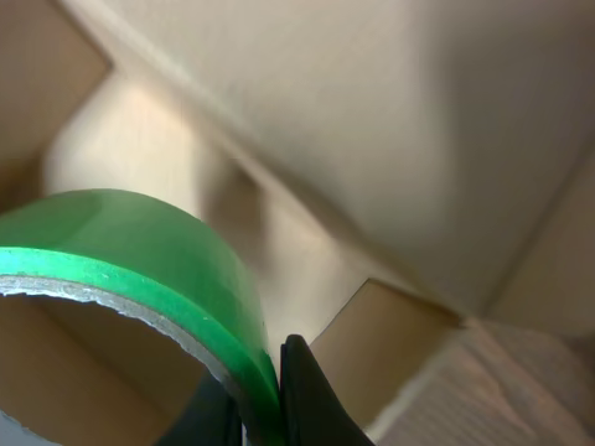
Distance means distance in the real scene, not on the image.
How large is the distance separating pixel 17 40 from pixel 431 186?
0.16m

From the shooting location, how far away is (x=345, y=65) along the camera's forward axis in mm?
125

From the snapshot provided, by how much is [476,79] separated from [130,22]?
0.11 m

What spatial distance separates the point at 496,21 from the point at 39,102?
189mm

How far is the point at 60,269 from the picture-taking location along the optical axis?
5.9cm

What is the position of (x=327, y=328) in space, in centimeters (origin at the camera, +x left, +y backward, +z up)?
(-1.6, -22.0, -5.7)

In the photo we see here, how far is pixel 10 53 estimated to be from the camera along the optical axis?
14.5 centimetres

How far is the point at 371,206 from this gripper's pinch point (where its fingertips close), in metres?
0.06

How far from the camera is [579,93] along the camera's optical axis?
5.28 inches

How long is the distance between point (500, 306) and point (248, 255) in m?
0.13

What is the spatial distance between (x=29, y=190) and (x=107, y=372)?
108 mm

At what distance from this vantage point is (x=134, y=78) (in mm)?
204

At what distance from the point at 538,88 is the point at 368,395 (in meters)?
0.11

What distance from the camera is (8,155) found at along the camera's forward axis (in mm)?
181

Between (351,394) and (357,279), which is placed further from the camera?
(357,279)

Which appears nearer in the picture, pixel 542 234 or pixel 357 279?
pixel 542 234

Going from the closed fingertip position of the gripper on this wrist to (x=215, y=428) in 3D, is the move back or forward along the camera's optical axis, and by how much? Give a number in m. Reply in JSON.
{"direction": "back", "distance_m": 0.036}

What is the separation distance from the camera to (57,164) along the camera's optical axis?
207 mm

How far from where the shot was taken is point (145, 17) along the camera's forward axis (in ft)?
0.39

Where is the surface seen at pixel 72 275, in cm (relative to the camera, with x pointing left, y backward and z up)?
(3.5, -6.0, -0.8)

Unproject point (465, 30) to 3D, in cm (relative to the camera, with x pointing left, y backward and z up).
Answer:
(-5.3, -13.2, 6.1)

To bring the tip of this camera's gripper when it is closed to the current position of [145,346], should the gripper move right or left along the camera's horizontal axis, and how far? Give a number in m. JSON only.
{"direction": "left", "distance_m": 0.071}

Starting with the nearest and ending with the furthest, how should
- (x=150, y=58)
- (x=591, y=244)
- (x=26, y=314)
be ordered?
(x=150, y=58), (x=26, y=314), (x=591, y=244)

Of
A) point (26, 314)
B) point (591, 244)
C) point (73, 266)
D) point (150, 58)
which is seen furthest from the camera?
point (591, 244)

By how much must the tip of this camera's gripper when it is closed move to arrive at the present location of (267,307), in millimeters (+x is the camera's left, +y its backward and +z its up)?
(7, -124, -12)

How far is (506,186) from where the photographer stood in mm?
130
